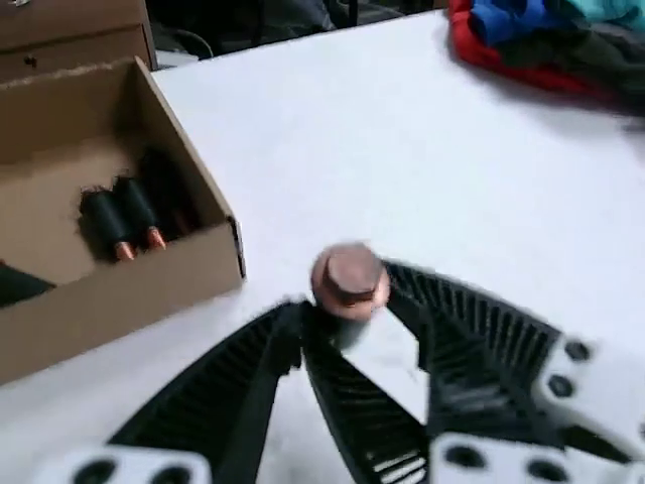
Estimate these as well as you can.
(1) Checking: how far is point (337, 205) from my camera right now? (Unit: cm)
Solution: About 29.5 centimeters.
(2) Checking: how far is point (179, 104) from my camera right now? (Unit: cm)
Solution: About 35.1 centimeters.
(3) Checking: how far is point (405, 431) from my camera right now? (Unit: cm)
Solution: About 10.4 centimeters.
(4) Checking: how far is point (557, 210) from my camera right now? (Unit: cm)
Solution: About 30.6 centimeters.
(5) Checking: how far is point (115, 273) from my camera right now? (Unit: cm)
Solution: About 19.3 centimeters.
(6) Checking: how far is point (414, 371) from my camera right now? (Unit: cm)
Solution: About 22.6 centimeters.
